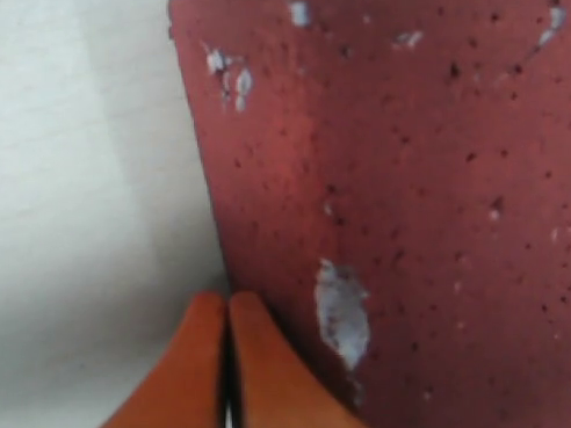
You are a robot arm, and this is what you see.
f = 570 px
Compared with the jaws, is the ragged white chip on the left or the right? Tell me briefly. Right, judging by the image.
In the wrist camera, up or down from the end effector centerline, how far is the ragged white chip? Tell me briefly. Just 0.9 in up.
